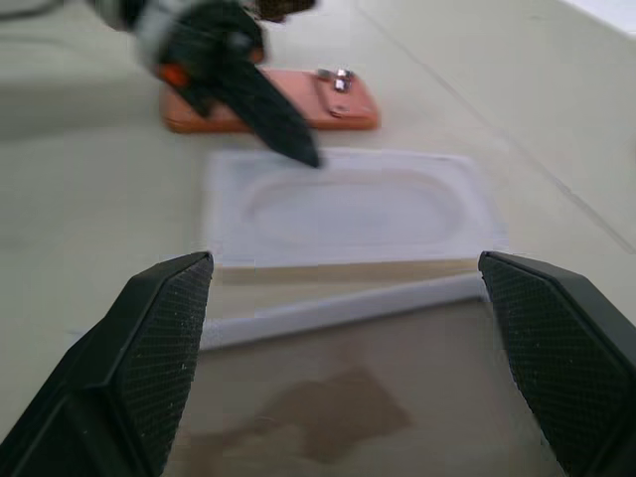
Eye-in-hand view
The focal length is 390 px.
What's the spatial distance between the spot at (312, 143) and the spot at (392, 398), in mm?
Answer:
154
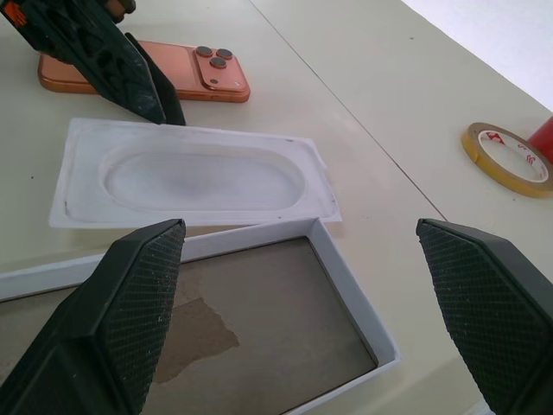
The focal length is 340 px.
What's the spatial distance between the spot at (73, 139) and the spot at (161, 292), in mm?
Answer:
174
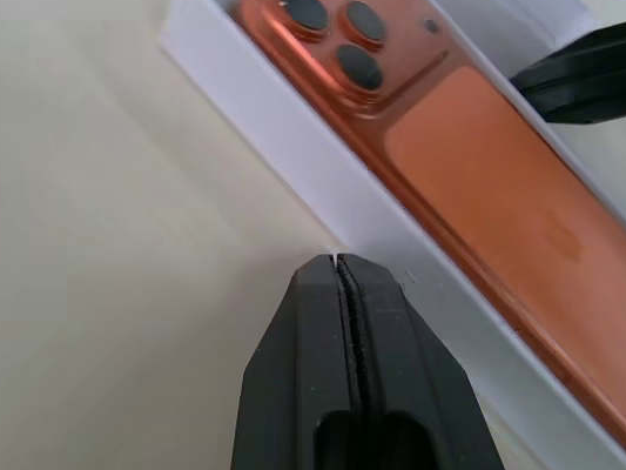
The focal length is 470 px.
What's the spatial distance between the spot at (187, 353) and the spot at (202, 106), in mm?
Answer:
60
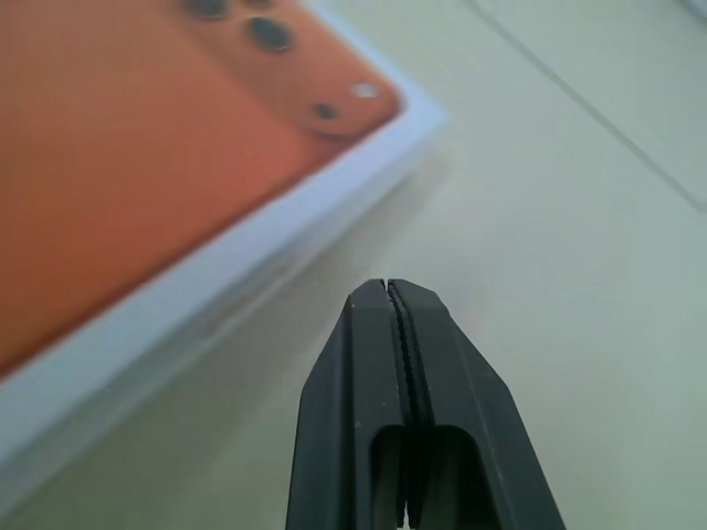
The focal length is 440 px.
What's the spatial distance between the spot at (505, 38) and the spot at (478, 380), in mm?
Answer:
240
